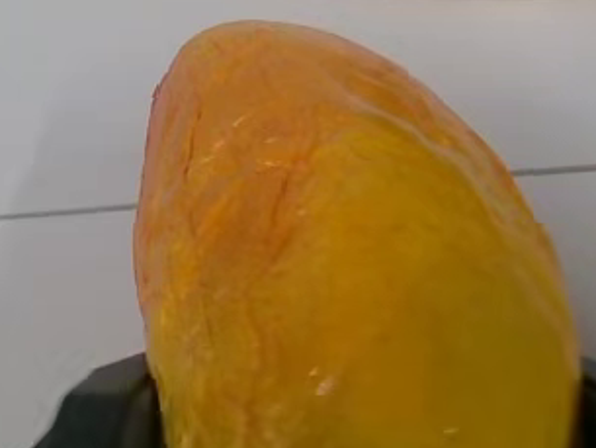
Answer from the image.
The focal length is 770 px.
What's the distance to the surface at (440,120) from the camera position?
About 4 inches
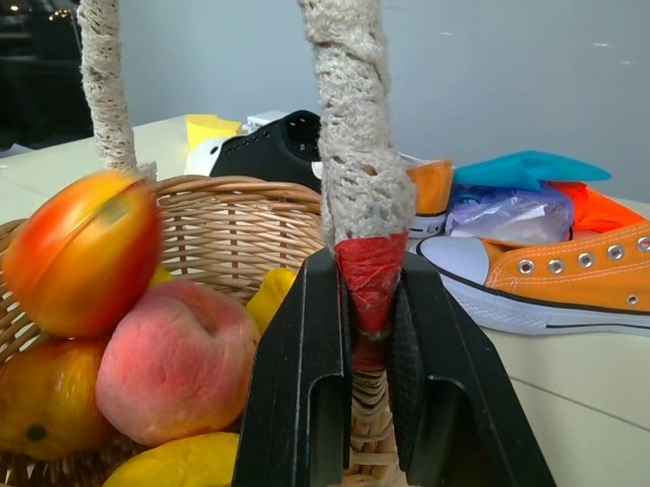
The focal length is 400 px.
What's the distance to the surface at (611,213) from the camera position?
About 14 inches
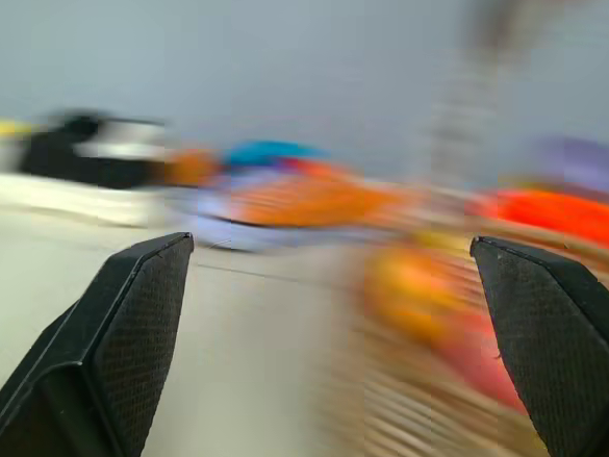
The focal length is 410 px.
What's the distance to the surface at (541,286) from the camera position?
About 3 inches
